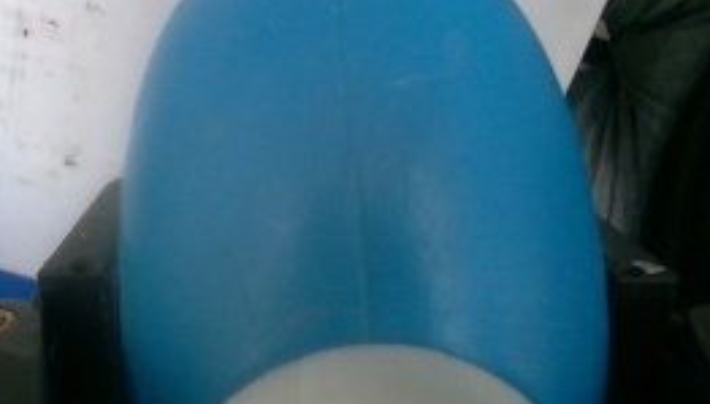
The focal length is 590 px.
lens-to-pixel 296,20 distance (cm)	7.7
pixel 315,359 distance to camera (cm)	6.1
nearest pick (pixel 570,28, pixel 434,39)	pixel 434,39
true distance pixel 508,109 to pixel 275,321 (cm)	3.9
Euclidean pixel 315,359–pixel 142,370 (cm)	2.5
